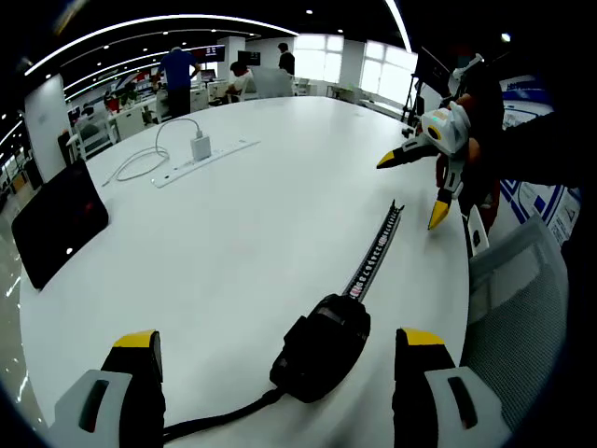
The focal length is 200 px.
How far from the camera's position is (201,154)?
15.55 inches

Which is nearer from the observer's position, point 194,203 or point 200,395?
point 200,395

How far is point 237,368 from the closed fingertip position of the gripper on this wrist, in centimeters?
8.7

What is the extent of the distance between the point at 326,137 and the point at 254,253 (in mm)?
524

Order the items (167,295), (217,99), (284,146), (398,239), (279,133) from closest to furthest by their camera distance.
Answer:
(167,295) < (398,239) < (284,146) < (279,133) < (217,99)

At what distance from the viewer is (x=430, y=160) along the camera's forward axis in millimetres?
667

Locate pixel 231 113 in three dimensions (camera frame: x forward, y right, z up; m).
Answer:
(0.770, -0.255, 0.572)

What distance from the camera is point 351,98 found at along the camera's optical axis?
3.955 metres

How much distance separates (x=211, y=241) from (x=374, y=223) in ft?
0.833

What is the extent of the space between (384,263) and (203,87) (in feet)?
11.981

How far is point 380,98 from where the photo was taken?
381.9 centimetres

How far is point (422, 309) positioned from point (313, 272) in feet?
0.516

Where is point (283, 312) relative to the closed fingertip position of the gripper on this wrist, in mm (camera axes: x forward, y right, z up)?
(80, -7, -20)

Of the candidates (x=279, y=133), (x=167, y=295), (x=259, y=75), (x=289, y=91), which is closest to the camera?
(x=167, y=295)

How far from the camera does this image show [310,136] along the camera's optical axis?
0.577m

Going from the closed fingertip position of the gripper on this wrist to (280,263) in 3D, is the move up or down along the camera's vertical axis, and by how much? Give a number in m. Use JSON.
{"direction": "up", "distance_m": 0.026}

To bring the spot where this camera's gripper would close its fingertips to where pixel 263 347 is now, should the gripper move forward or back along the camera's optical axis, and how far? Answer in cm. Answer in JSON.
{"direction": "forward", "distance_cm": 5.2}

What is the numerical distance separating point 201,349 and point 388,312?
0.684 feet

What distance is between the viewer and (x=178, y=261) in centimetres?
22.3

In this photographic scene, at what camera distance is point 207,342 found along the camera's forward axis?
6.44 inches

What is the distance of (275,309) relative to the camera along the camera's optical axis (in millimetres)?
197

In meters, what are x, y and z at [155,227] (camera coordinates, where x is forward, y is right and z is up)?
(0.257, -0.202, 0.014)

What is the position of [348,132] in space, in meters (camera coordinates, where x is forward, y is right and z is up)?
(0.690, 0.248, 0.419)

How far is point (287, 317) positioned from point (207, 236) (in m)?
0.151

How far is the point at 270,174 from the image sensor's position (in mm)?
379

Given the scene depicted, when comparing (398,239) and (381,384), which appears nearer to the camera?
(381,384)

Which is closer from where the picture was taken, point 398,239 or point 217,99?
point 398,239
